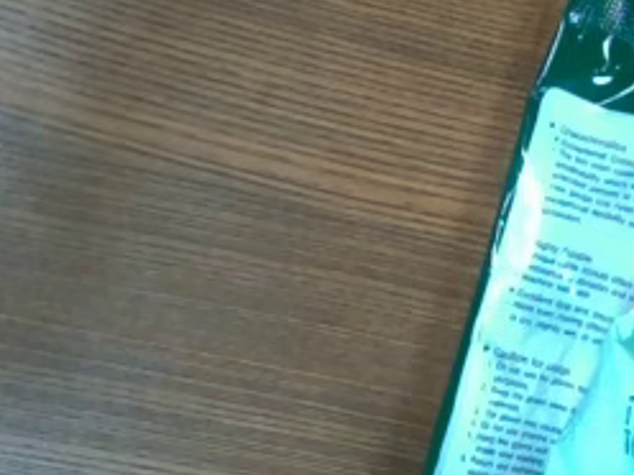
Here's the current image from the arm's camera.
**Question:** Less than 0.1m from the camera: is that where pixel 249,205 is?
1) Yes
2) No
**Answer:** 2)

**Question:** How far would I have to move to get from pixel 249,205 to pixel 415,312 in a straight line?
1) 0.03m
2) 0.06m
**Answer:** 2)

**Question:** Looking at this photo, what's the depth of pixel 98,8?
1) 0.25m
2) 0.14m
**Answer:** 1)

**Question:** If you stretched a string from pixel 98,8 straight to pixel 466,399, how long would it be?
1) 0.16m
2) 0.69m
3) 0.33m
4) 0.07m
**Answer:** 1)

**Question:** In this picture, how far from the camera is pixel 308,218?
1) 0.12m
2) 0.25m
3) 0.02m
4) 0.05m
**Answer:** 2)

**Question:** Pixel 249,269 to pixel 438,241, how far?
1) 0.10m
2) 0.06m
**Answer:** 2)

